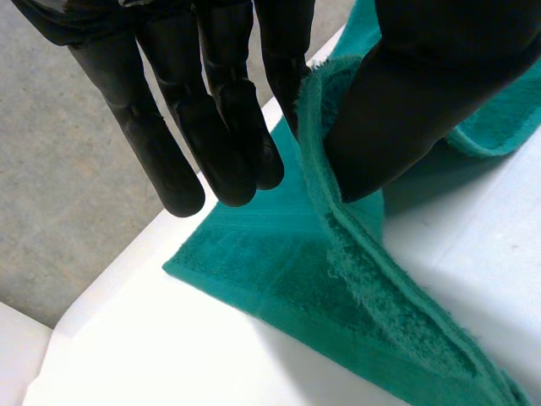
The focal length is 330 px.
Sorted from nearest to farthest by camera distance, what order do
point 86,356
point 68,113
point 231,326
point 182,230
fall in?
point 231,326 → point 86,356 → point 182,230 → point 68,113

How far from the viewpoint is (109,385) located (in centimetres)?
30.6

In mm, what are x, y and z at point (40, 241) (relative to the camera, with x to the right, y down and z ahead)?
(-398, 62, 568)

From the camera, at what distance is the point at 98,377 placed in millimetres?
329

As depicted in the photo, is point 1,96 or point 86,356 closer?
point 86,356

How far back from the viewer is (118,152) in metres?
0.593

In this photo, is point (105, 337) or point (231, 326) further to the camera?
point (105, 337)

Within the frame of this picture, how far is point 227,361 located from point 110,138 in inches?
19.38

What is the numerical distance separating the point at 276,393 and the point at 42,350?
51.2 centimetres

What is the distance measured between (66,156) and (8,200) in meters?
0.113

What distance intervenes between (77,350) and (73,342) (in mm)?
43

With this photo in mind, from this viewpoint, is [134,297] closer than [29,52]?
Yes

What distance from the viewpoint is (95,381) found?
1.069 feet

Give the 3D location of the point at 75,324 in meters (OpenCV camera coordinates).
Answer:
(-0.302, 0.183, 0.508)

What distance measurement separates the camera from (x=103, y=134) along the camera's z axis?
0.577 meters

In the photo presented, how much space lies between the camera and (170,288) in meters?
0.360

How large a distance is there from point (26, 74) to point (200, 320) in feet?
1.649

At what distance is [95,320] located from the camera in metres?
0.454

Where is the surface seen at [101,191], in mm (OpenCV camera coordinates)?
(-306, -26, 593)

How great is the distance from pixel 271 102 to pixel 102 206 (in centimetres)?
37.5

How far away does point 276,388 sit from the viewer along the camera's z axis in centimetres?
19.0

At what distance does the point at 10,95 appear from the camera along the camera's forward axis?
512 millimetres

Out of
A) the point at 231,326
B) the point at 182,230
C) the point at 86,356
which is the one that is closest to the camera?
the point at 231,326
